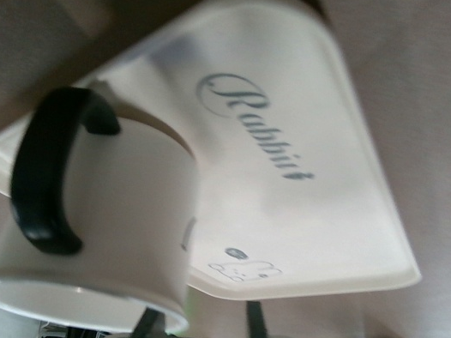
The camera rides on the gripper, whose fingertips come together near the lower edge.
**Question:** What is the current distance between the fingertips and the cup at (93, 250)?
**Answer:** The fingertips are 0.072 m from the cup.

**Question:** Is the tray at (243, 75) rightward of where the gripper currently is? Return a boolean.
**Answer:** True

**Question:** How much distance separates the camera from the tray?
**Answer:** 0.136 m from the camera.

